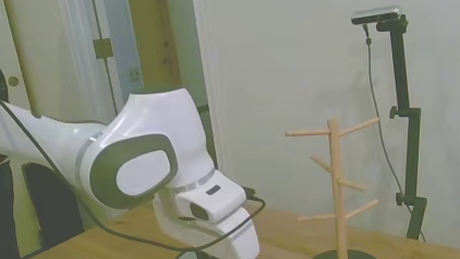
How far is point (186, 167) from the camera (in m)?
0.563
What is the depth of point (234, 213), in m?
0.569
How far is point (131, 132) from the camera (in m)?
0.514
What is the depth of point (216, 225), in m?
0.558
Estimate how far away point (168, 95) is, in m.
0.536
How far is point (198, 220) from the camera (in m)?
0.580
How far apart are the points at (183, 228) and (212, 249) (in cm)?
6.2
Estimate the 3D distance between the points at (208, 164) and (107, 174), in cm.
14.8
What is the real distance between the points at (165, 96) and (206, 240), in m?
0.219
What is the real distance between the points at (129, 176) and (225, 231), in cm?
14.4
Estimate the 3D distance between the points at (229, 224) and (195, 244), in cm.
11.3
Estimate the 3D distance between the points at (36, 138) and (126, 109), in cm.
12.3
